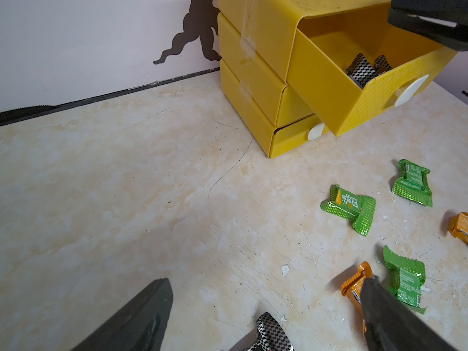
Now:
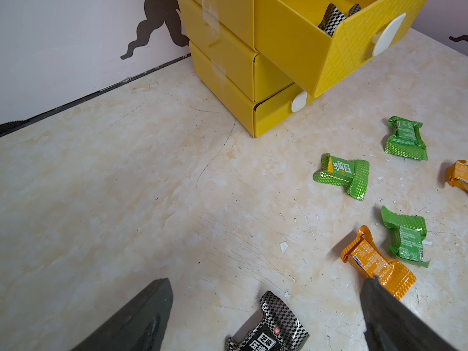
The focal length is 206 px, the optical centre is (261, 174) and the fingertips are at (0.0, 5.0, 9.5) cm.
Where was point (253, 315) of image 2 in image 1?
[248, 334]
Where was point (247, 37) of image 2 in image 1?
[280, 70]
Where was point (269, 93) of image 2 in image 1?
[291, 120]
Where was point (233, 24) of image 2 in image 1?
[269, 56]
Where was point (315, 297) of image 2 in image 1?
[311, 326]
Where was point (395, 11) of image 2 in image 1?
[418, 72]
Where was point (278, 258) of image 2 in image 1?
[278, 280]
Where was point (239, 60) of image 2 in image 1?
[268, 87]
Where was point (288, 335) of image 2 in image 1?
out of view
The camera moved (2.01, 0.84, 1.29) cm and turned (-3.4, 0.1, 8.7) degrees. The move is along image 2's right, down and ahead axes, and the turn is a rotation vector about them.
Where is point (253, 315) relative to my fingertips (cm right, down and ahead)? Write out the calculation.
Same point in image 1: (248, 334)
Lens distortion: small, but non-square pixels can throw off triangulation
Estimated depth ≈ 24.6 cm
Right of the camera ≈ -0.9 cm
Down from the camera ≈ 15.8 cm
From the fingertips = (right, down, depth) − fingertips = (-0.9, 15.8, 24.6) − (0.0, 5.0, 9.5) = (-0.9, 10.8, 15.1) cm
Would closing now pinch that exact spot? no
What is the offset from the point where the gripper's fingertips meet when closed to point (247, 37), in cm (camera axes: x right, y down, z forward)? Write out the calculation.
Same point in image 1: (280, 70)
Lens distortion: small, but non-square pixels can throw off triangulation
Estimated depth ≈ 23.5 cm
Right of the camera ≈ -1.6 cm
Down from the camera ≈ -14.6 cm
From the fingertips = (right, down, depth) − fingertips = (-1.6, -14.6, 23.5) − (0.0, 5.0, 9.5) = (-1.6, -19.6, 14.0) cm
Would closing now pinch that exact spot? no
